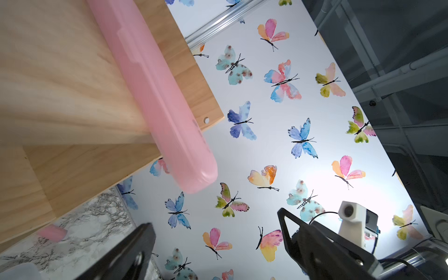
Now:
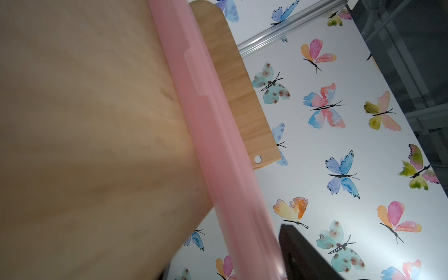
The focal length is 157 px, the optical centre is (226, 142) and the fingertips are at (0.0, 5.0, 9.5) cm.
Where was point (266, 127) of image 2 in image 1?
[209, 93]
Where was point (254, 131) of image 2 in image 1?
[200, 97]
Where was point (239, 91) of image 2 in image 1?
[184, 65]
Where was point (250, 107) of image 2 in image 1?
[195, 77]
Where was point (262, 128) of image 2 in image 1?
[206, 94]
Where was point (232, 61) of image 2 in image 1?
[176, 40]
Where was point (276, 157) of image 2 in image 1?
[220, 116]
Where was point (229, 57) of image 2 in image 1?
[172, 36]
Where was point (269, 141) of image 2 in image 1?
[213, 104]
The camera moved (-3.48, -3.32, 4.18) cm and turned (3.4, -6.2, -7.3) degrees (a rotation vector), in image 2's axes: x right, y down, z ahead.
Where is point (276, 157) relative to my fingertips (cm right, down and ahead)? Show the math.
Match in image 1: (220, 116)
Lens distortion: small
With the camera's turn undone = (220, 116) rotated by (-3.4, 6.2, 7.3) degrees = (240, 126)
Disparity in x = 240 − 276 = -36 px
Pixels from centre = 240 − 226 = 14 px
Depth = (focal length × move right − pixels from centre × move ahead) / disparity = (157 × (-3.48) − 14 × 4.18) / (-36) = (-546.36 − 58.52) / (-36) = -604.88 / (-36) = 16.8 cm
Right of the camera = (x − centre x) × depth / focal length = (276 − 226) × 16.8 / 157 = 5.4 cm
Down from the camera = (y − centre y) × depth / focal length = (157 − 142) × 16.8 / 157 = 1.6 cm
Offset = (right, down, depth) − fingertips = (5.4, 1.6, 16.8) − (0.0, 5.0, 9.5) = (5.4, -3.4, 7.3) cm
Between the fingers? no
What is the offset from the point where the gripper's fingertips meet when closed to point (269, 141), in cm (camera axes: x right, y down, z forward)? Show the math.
Match in image 1: (213, 104)
Lens distortion: small
With the camera's turn undone = (213, 104) rotated by (-3.4, 6.2, 7.3) degrees = (234, 114)
Disparity in x = 234 − 269 = -35 px
Pixels from centre = 234 − 226 = 8 px
Depth = (focal length × move right − pixels from centre × move ahead) / disparity = (157 × (-3.48) − 8 × 4.18) / (-35) = (-546.36 − 33.44) / (-35) = -579.8 / (-35) = 16.6 cm
Right of the camera = (x − centre x) × depth / focal length = (269 − 226) × 16.6 / 157 = 4.5 cm
Down from the camera = (y − centre y) × depth / focal length = (141 − 142) × 16.6 / 157 = -0.1 cm
Offset = (right, down, depth) − fingertips = (4.5, -0.1, 16.6) − (0.0, 5.0, 9.5) = (4.5, -5.1, 7.1) cm
Between the fingers? no
